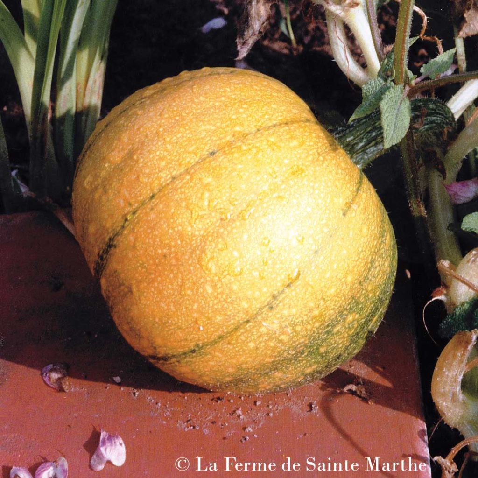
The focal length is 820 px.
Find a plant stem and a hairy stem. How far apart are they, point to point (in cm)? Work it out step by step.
Plant stem: at (415, 194), depth ≈ 28.2 cm
Hairy stem: at (442, 221), depth ≈ 29.5 cm
Gap in the image plane ≈ 1.5 cm
Depth gap = 29.5 − 28.2 = 1.3 cm
Distance = √(gap in the image plane² + depth gap²) = √(1.5² + 1.3²) = 2.0 cm
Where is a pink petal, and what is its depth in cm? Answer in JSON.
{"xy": [108, 452], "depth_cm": 25.5}
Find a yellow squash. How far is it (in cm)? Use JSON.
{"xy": [233, 233], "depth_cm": 23.2}
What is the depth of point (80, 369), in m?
0.280
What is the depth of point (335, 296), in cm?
24.2
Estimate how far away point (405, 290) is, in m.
0.307
